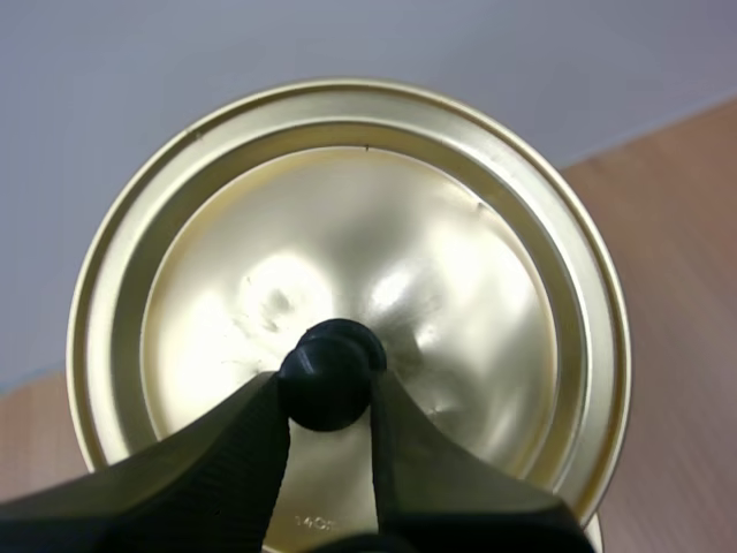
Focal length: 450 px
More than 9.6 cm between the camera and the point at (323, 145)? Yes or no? yes
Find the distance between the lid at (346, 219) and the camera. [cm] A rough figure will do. 17 cm
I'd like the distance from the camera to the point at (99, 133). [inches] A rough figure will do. 20 in
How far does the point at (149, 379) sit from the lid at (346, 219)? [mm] 94 mm
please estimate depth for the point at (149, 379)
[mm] 166 mm
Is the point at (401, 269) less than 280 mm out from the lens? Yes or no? yes
